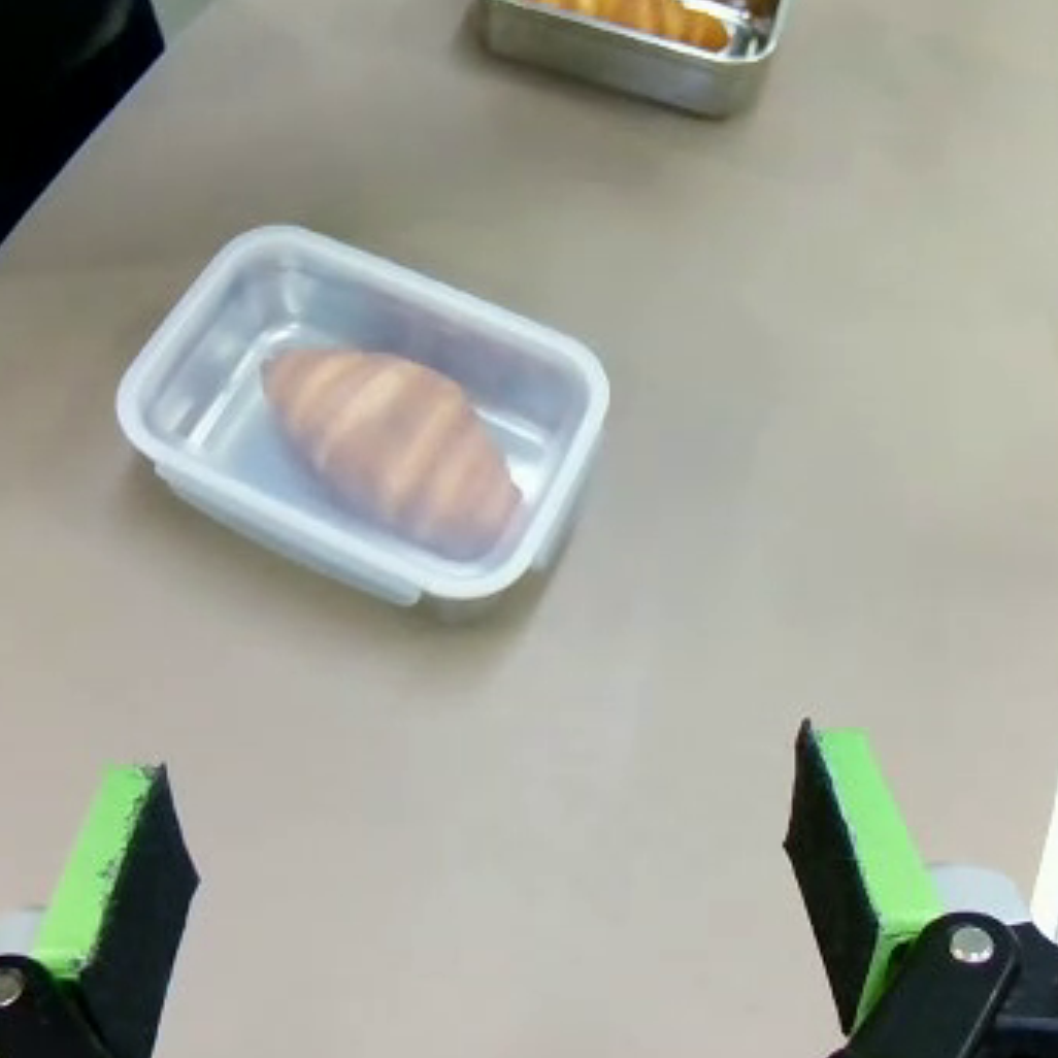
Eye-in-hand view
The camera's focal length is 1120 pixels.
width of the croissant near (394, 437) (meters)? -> 0.07 m
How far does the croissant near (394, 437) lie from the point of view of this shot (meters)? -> 0.47 m
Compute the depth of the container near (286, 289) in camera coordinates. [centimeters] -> 54 cm
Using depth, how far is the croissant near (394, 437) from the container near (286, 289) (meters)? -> 0.11 m
